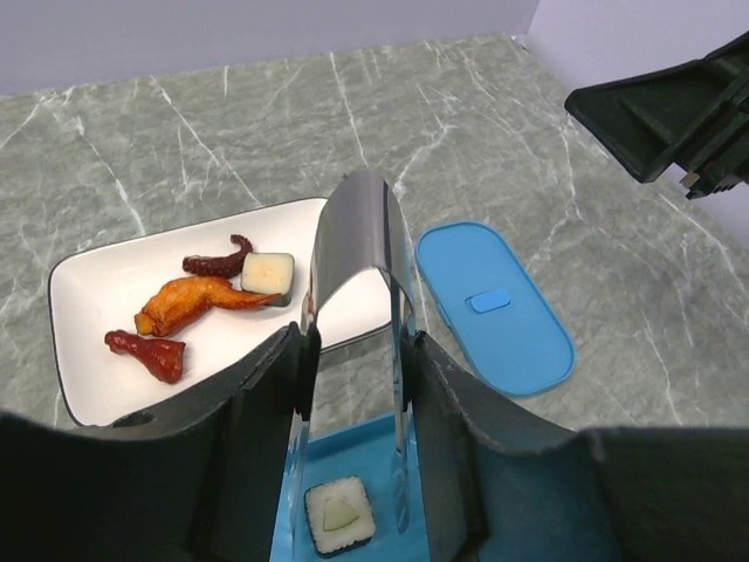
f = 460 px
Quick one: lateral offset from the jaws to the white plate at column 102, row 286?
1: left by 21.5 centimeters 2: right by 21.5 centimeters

1

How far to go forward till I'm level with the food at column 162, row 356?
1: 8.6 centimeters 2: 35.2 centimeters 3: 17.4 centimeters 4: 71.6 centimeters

1

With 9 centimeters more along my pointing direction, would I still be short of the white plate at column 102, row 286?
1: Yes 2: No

1

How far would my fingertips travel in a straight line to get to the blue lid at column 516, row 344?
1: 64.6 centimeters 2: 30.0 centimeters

2

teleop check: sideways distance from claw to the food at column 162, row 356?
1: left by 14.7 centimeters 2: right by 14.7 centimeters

1

